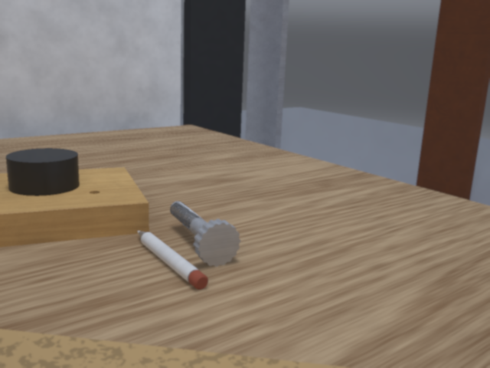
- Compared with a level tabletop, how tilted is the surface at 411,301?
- 0°
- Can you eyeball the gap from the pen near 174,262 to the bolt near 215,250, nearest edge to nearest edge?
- 0.8cm
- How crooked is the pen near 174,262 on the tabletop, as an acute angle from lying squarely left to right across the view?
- 56°
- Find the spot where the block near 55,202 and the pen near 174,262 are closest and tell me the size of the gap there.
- 0.7cm
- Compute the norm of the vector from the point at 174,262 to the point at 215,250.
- 2.7cm
